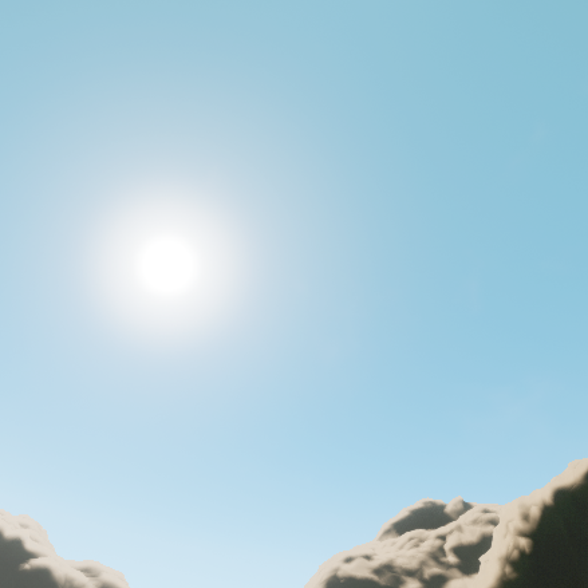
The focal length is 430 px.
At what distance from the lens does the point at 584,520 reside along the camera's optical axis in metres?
28.1

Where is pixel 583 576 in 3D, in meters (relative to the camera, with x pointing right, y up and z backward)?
(18.57, -18.58, -26.92)

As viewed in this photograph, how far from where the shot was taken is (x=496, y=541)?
3173 cm

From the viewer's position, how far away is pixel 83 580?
6479cm

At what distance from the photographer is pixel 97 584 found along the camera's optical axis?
65.8 metres

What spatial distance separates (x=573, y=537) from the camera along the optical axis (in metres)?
28.0

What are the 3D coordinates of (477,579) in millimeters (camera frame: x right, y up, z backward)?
(13301, -21219, -29983)

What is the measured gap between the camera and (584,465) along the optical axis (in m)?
30.3

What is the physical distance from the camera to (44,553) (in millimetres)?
65585

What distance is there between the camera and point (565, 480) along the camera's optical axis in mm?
30022

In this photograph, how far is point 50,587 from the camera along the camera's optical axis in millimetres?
60291

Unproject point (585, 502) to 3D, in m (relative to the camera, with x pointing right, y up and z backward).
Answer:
(19.36, -14.32, -28.43)
